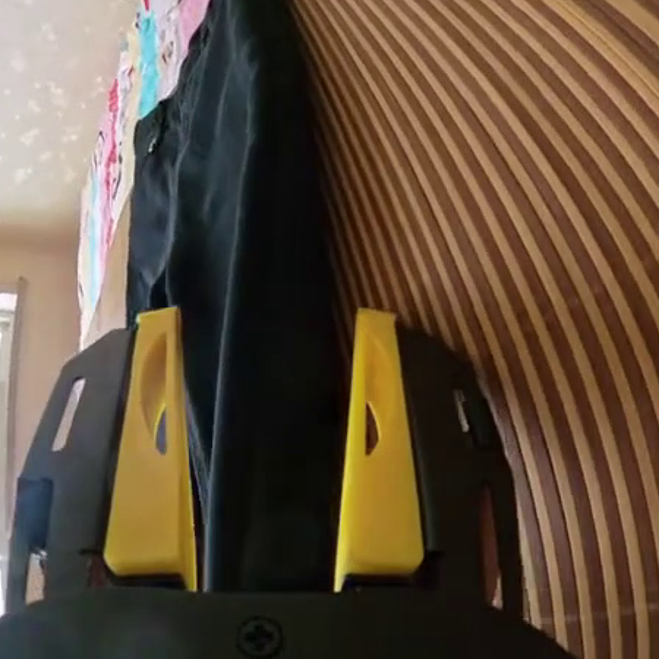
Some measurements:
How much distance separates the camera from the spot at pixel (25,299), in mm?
Approximately 1569 millimeters.
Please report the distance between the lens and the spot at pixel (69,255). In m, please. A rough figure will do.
Approximately 1.76 meters.
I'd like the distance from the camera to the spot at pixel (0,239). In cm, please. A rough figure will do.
Estimated at 155 centimeters.
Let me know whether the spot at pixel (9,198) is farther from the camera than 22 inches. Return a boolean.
true
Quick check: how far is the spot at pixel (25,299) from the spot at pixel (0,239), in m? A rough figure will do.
Estimated: 0.36 meters.
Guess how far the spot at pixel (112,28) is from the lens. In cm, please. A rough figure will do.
About 92 centimeters.
